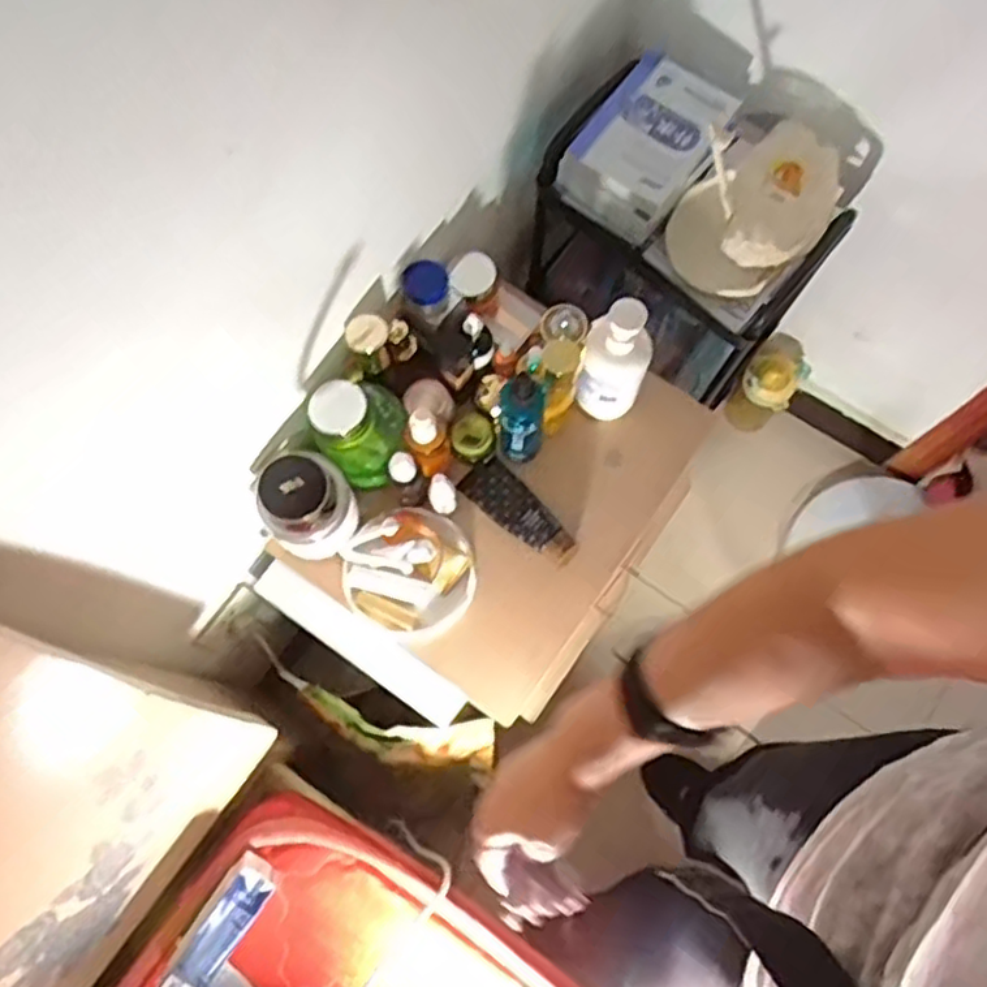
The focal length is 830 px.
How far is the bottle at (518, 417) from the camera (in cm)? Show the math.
Edge pixels: (524, 372), (517, 463)
Real size ≈ 10.2 cm
Apparent size = √((524 - 517)² + (463 - 372)²) = 91 px
Distance from the camera = focal length · real size / apparent size = 830 · 10.2 / 91 = 93.0 cm
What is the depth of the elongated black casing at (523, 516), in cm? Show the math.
Edge pixels: (472, 468), (568, 561)
Real size ≈ 15.8 cm
Apparent size = √((568 - 472)² + (561 - 468)²) = 134 px
Distance from the camera = focal length · real size / apparent size = 830 · 15.8 / 134 = 97.9 cm
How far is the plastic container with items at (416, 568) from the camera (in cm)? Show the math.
Edge pixels: (408, 508), (408, 644)
Real size ≈ 15.3 cm
Apparent size = 644 - 508 = 136 px
Distance from the camera = focal length · real size / apparent size = 830 · 15.3 / 136 = 93.4 cm
